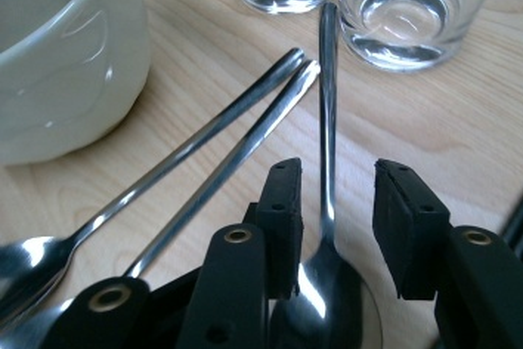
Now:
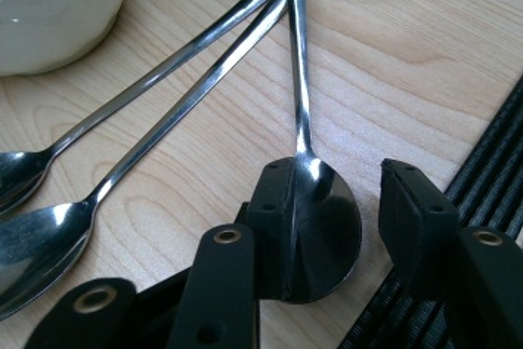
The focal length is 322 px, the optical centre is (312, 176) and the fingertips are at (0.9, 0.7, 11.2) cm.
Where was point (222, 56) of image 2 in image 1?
[242, 139]
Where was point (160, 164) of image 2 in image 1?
[178, 255]
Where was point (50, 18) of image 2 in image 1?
[79, 115]
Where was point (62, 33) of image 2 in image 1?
[89, 124]
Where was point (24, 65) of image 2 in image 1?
[51, 156]
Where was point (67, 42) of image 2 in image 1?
[91, 130]
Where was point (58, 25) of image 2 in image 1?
[85, 119]
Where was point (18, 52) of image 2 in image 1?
[48, 146]
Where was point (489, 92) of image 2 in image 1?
[506, 185]
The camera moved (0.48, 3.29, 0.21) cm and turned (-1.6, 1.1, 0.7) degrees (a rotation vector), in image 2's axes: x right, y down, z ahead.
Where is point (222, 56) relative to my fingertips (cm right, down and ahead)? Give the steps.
Match in image 1: (242, 139)
Lens distortion: small
Corrected for the turn = (242, 139) rotated by (1.6, -1.1, -0.7) degrees = (235, 131)
Disparity in y = 131 - 56 = 75 px
Pixels from centre = 131 - 176 = -45 px
Depth = (focal length * move down - pixels from centre * move ahead) / disparity = (322 * 3.29 - (-45) * 0.21) / 75 = (1059.38 - (-9.45)) / 75 = 1068.83 / 75 = 14.3 cm
Right of the camera = (x - centre x) * depth / focal length = (222 - 312) * 14.3 / 322 = -4.0 cm
Down from the camera = (y - centre y) * depth / focal length = (56 - 176) * 14.3 / 322 = -5.3 cm
From the fingertips = (right, down, depth) - fingertips = (-4.0, -5.3, 14.3) - (0.9, 0.7, 11.2) = (-4.9, -6.0, 3.1) cm
Is that point where the fingertips would close? no
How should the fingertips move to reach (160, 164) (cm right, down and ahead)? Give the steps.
Match in image 1: (178, 255)
Lens distortion: small
Corrected for the turn = (178, 255) rotated by (1.6, -1.1, -0.7) degrees = (173, 248)
Disparity in y = 248 - 164 = 84 px
Pixels from centre = 248 - 176 = 72 px
Depth = (focal length * move down - pixels from centre * move ahead) / disparity = (322 * 3.29 - 72 * 0.21) / 84 = (1059.38 - 15.12) / 84 = 1044.26 / 84 = 12.4 cm
Right of the camera = (x - centre x) * depth / focal length = (160 - 312) * 12.4 / 322 = -5.9 cm
Down from the camera = (y - centre y) * depth / focal length = (164 - 176) * 12.4 / 322 = -0.5 cm
From the fingertips = (right, down, depth) - fingertips = (-5.9, -0.5, 12.4) - (0.9, 0.7, 11.2) = (-6.8, -1.2, 1.2) cm
Is that point where the fingertips would close? no
